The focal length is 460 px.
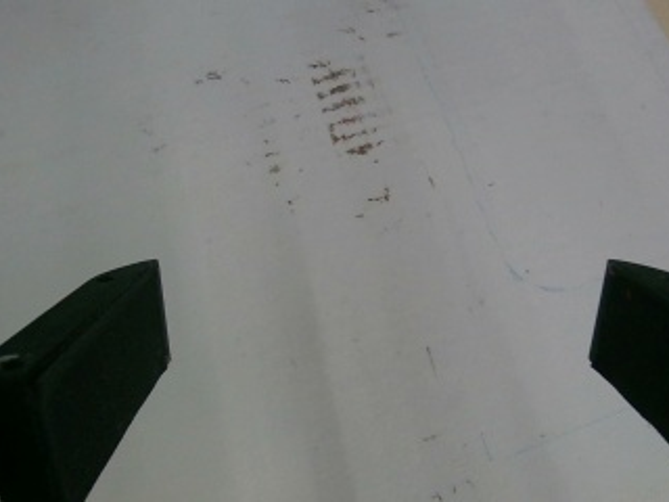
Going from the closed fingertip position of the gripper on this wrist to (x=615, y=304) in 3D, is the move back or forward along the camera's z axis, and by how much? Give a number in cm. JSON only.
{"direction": "back", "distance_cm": 2.5}

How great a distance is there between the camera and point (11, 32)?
0.902 feet

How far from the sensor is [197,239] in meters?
0.25

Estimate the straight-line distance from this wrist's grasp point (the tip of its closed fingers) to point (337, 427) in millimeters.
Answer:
144

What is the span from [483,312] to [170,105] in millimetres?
222

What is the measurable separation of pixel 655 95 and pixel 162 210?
0.34 m

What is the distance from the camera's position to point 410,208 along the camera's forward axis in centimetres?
27.2

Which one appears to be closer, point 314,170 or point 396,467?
point 396,467

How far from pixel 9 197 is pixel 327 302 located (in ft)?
0.60

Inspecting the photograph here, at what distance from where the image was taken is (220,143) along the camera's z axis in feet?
0.89

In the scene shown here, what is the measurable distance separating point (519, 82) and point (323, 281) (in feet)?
0.65

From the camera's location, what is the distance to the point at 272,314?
24.4 centimetres

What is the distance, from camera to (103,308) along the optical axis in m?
0.07

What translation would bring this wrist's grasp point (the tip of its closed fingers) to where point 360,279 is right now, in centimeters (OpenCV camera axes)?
(0.5, 0.7, 14.3)

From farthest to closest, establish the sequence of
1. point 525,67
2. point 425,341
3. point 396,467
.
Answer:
point 525,67 → point 425,341 → point 396,467

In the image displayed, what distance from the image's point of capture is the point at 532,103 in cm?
30.6

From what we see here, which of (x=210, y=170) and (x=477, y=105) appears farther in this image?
(x=477, y=105)

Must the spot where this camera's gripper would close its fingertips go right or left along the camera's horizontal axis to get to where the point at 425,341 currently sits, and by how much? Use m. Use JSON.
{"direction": "right", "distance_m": 0.040}

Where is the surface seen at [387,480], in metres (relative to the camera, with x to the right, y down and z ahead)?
(0.027, 0.115, 0.226)

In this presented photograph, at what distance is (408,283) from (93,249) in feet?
0.57

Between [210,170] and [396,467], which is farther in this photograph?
[210,170]

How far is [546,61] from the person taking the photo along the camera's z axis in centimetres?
31.9

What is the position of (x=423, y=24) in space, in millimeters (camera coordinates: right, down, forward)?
(62, -158, 315)

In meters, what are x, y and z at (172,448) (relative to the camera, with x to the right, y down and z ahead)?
(-0.078, 0.096, 0.219)

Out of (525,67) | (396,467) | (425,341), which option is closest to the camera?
(396,467)

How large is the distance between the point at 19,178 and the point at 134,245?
75mm

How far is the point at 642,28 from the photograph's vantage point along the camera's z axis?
0.34 meters
